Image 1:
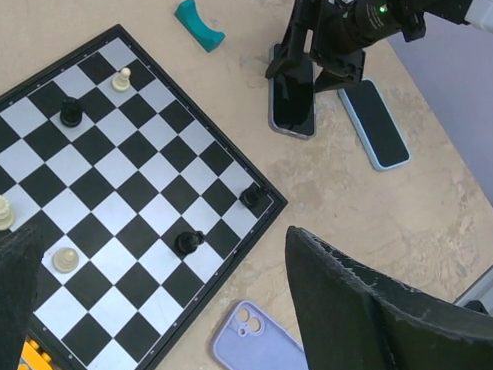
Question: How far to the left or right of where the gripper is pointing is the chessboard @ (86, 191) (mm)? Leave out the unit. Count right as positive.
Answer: -98

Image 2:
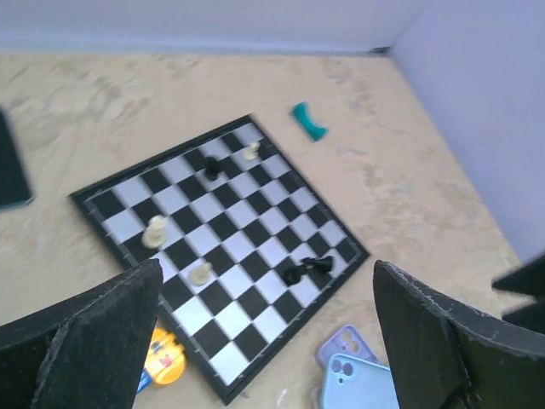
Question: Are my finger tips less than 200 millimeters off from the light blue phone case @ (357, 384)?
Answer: no

